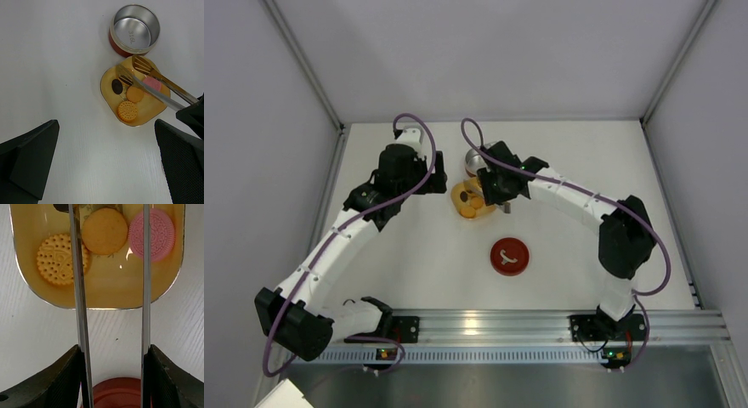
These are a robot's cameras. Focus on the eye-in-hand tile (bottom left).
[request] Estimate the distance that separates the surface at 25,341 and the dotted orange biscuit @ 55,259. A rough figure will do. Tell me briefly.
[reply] 0.11 m
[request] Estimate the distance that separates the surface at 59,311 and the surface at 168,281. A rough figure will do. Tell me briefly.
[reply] 0.12 m
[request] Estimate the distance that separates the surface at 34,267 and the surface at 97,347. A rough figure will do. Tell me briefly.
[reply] 0.10 m
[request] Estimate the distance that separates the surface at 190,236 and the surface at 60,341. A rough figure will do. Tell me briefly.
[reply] 0.17 m
